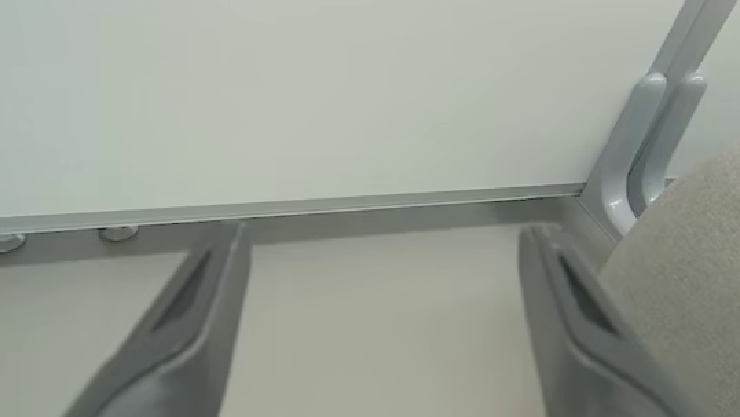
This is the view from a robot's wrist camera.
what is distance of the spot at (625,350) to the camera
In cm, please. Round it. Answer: In camera coordinates, the spot at (625,350) has a depth of 8 cm.
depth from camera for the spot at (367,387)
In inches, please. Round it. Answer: The depth of the spot at (367,387) is 25 in.
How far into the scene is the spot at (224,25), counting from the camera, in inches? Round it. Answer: The spot at (224,25) has a depth from the camera of 21 in.
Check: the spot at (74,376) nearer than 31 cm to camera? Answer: no
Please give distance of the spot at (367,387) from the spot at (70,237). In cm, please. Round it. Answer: distance from the spot at (367,387) to the spot at (70,237) is roughly 34 cm
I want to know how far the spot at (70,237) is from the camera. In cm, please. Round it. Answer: The z-distance from the camera to the spot at (70,237) is 69 cm.
